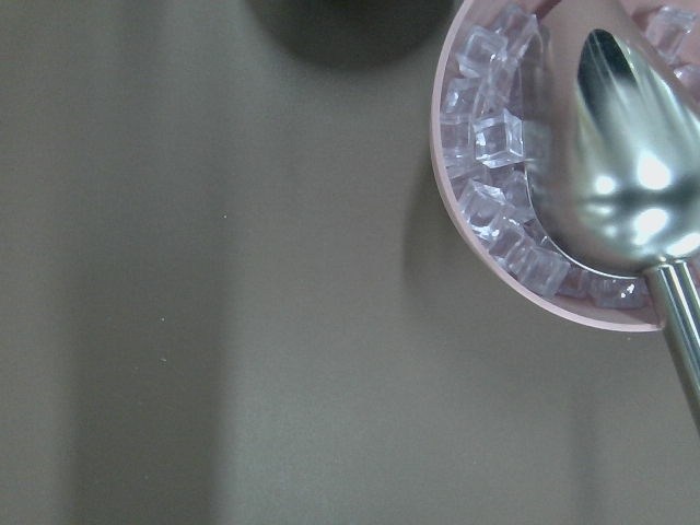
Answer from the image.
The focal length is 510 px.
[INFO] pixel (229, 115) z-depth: 32.1 cm
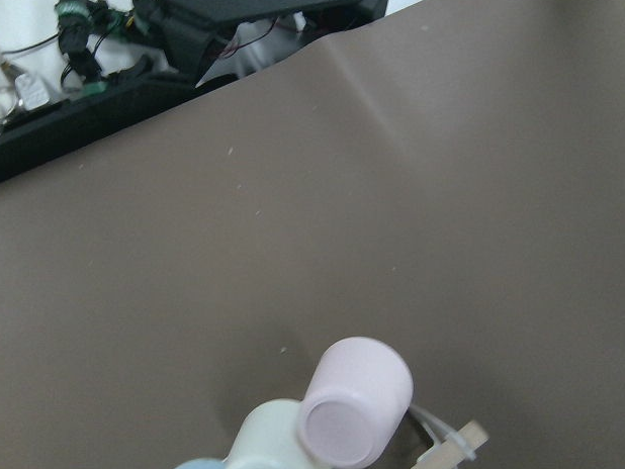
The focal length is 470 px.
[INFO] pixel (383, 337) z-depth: 46.1 cm
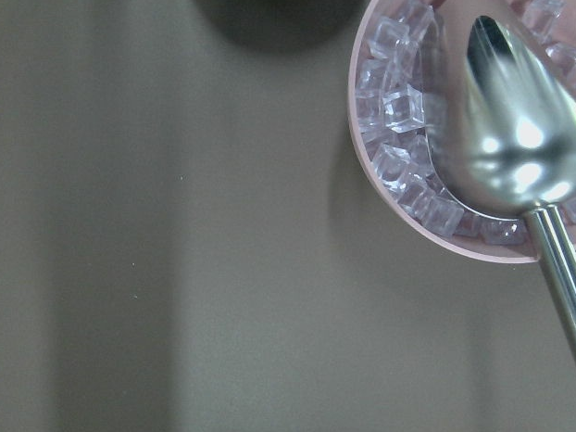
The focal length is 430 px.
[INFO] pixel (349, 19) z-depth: 33.8 cm
